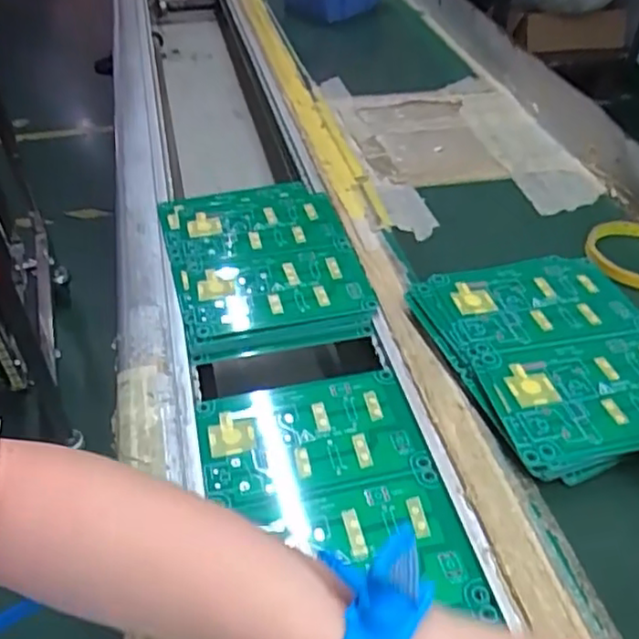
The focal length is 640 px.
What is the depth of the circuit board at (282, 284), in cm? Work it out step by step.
Opposite edges: (175, 289), (358, 258)
Real size ≈ 15.4 cm
Size in the image = √((358 - 175)² + (289 - 258)²) = 186 px
Distance = focal length · real size / size in the image = 640 · 15.4 / 186 = 53.0 cm
